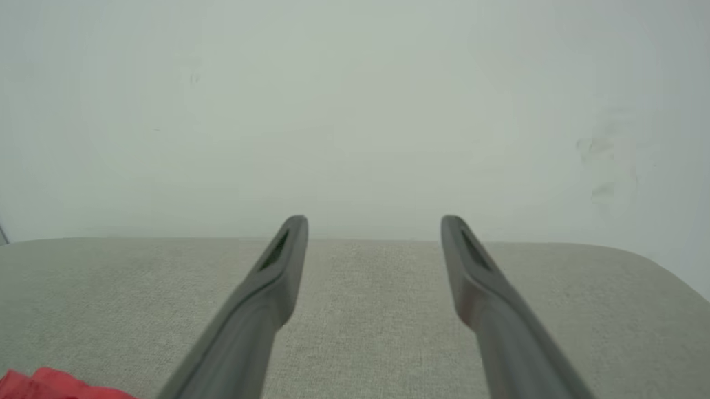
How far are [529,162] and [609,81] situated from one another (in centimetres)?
17.6

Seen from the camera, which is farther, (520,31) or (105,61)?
(105,61)

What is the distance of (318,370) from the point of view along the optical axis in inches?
10.79

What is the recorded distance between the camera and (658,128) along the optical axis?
538 millimetres

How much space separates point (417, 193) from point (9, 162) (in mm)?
974

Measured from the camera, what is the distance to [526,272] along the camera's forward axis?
0.40m

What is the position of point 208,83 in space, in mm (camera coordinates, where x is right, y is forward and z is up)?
(-277, 652, 220)

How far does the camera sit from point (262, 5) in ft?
1.93

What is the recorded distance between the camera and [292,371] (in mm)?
275

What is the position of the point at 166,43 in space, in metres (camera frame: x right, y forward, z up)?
(-0.351, 0.642, 0.291)

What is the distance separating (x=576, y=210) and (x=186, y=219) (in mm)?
806

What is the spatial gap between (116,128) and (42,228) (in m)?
0.40

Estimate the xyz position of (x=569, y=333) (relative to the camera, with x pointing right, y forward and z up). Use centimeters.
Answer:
(19.8, 29.6, -12.4)

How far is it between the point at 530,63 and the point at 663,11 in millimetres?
206

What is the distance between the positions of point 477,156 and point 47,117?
0.91 metres

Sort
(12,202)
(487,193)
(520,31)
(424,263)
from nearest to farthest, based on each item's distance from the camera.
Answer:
(424,263), (520,31), (487,193), (12,202)

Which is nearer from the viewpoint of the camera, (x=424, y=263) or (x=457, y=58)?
(x=424, y=263)

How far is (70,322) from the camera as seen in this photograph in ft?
1.16

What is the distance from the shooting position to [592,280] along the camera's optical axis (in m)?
0.38

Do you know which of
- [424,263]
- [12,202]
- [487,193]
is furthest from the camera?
[12,202]

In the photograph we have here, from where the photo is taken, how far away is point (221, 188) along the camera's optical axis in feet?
2.37

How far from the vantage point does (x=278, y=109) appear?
0.64m

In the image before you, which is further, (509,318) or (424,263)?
(424,263)
